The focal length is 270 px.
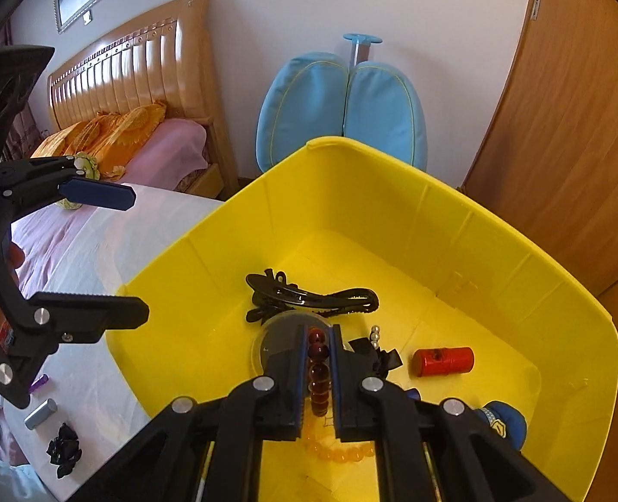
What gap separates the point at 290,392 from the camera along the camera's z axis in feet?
0.25

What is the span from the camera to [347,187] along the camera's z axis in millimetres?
241

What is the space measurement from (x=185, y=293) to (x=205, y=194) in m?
1.06

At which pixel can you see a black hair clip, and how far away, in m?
(313, 298), 0.223 m

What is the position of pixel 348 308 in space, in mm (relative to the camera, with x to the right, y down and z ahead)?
(33, 47, 214)

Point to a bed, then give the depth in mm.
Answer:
[136,152], 821 mm

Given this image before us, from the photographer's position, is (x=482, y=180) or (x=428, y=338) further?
(x=482, y=180)

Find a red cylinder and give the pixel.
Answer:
(443, 361)

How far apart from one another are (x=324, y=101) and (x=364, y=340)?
55.1 centimetres

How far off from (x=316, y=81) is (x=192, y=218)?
1.429ft

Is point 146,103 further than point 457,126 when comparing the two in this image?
Yes

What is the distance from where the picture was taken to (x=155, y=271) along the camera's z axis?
0.14 metres

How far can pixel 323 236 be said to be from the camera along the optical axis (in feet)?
0.97

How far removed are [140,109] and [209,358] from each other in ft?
3.79

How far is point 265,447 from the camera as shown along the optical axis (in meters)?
0.17

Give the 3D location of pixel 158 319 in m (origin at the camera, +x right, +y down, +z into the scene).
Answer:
(-0.108, 0.047, 0.162)

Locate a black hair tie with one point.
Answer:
(64,450)

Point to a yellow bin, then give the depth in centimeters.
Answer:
[447, 221], 19.0 centimeters

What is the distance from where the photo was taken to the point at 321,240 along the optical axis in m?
0.29

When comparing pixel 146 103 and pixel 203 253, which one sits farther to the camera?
pixel 146 103

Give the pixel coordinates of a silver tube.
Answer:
(40, 413)

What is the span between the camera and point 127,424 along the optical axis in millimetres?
171

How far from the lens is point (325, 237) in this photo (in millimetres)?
295
